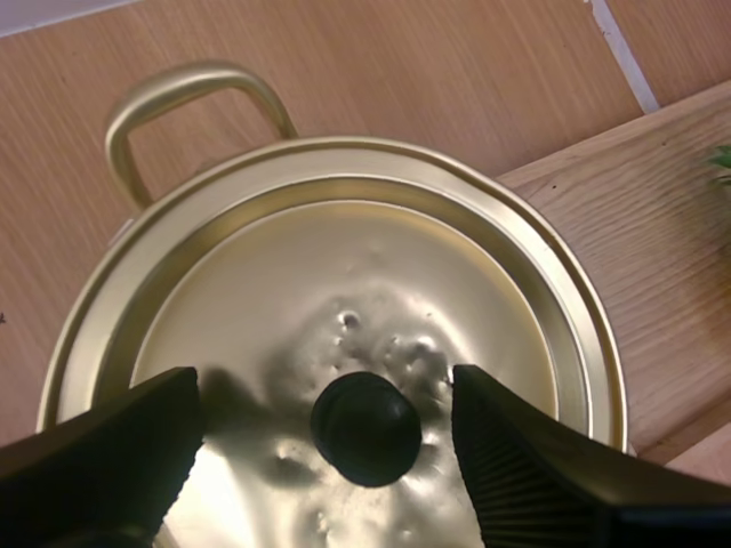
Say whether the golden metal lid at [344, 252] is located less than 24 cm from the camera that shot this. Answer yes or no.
yes
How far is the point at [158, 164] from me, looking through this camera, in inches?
7.9 in
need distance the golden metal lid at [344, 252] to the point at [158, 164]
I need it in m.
0.117 m
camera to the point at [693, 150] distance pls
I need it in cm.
24.9 cm
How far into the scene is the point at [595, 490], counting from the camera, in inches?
2.2 in
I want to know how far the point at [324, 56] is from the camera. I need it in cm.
22.5 cm
